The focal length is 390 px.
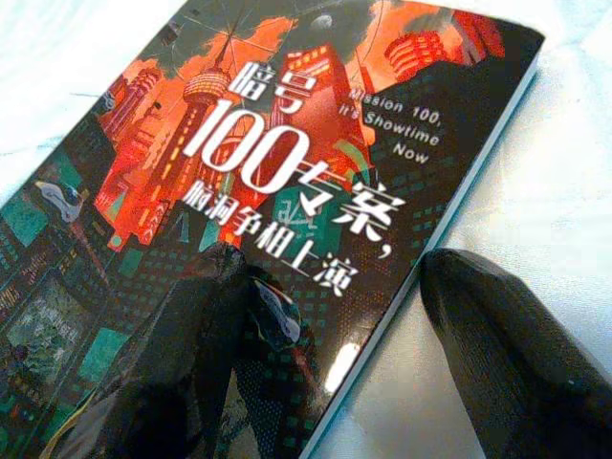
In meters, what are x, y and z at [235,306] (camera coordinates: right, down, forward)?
(-0.016, 0.018, 0.090)

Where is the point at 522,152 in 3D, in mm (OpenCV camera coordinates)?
(62, -21, 112)

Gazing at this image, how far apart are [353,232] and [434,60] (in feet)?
0.190

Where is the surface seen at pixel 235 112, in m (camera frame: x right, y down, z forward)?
(-0.024, -0.040, 0.136)

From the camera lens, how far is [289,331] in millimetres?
98

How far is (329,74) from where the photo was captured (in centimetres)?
12.8

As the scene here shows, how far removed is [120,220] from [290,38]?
8.8 cm

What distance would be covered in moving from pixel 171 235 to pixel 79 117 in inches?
4.27

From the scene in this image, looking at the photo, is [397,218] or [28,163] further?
[28,163]

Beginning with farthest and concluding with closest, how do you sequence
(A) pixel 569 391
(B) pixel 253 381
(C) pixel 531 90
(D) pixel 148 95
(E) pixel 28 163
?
(E) pixel 28 163, (D) pixel 148 95, (C) pixel 531 90, (B) pixel 253 381, (A) pixel 569 391

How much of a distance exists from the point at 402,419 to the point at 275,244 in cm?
5.4

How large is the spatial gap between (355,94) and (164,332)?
90 mm

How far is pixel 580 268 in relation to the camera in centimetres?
9.8

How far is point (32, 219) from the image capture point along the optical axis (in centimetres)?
14.9

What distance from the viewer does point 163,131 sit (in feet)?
0.473

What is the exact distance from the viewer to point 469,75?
0.361ft

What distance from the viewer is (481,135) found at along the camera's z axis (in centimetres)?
10.3

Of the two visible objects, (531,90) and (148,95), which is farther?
(148,95)

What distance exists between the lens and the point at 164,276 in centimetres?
12.0

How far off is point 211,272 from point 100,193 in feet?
0.264

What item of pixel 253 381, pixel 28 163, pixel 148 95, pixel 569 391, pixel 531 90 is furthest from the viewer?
pixel 28 163

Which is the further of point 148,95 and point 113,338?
point 148,95

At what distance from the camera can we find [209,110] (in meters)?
0.141
